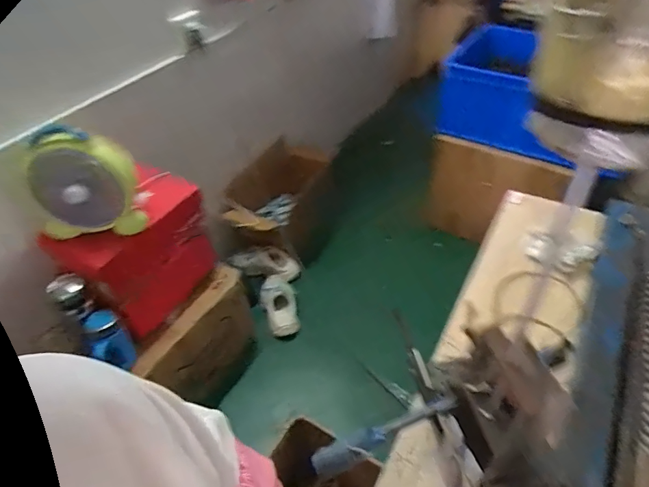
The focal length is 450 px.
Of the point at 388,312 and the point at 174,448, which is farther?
the point at 388,312

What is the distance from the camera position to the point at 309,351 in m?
1.534

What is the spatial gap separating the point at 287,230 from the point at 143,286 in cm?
70.2

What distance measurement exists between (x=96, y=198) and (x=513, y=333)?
3.151ft

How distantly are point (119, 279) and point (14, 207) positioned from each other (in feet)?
0.867

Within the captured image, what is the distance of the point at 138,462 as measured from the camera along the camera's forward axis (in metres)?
0.236

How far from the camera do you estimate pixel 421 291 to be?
4.986 ft

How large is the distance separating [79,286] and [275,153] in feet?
3.257

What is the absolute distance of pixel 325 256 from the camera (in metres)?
1.643

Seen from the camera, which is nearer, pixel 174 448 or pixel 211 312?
pixel 174 448

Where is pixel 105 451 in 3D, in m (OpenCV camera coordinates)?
(-0.112, 0.106, 0.231)

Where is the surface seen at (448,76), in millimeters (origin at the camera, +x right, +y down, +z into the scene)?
(394, -532, 1443)

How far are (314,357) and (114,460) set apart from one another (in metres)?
1.328

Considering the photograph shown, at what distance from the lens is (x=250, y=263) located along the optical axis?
1685 millimetres

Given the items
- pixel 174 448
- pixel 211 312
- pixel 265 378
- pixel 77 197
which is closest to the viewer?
pixel 174 448

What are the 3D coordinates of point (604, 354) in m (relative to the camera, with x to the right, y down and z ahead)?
(0.351, 0.140, 0.567)

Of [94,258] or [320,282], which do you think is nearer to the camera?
[94,258]

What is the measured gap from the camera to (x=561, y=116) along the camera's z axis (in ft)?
0.592

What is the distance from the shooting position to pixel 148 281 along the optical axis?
1115mm

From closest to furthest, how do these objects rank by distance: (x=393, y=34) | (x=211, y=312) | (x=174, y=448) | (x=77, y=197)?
(x=174, y=448) → (x=77, y=197) → (x=211, y=312) → (x=393, y=34)

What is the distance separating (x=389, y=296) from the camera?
153.4 centimetres

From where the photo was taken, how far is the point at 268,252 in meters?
1.716

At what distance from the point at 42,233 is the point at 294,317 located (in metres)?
0.759
